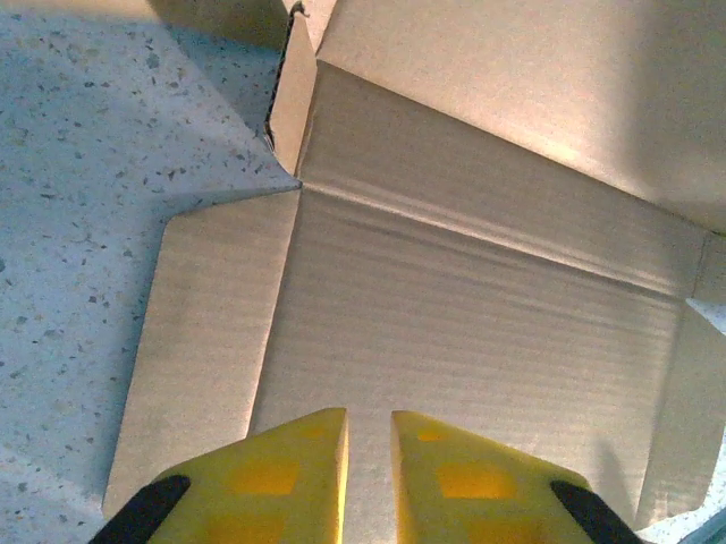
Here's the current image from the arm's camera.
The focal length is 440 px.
Euclidean distance the surface at (131, 264) to the surface at (479, 450) (millimeters) = 138
Euclidean distance the surface at (125, 394) to the surface at (20, 214) (millimeters) = 71
Euclidean distance the surface at (324, 365) to the surface at (35, 192) (millimeters) = 123
